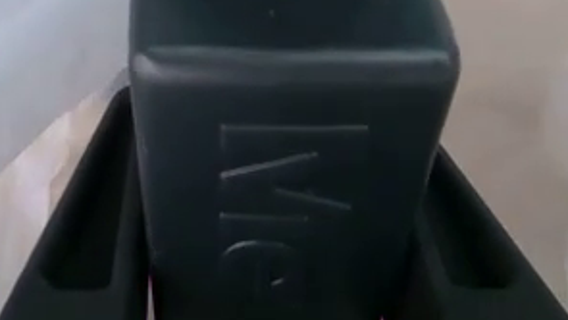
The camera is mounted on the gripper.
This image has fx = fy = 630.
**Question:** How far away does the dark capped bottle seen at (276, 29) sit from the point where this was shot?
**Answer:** Roughly 0.064 meters.

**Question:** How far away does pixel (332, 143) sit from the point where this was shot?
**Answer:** Roughly 0.069 meters.

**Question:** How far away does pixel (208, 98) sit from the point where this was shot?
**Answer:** Roughly 0.064 meters.

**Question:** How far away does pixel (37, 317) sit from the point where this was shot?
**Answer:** Roughly 0.073 meters.

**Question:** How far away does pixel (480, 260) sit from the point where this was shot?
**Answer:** Roughly 0.090 meters.

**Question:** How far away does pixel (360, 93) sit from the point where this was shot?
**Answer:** Roughly 0.065 meters.

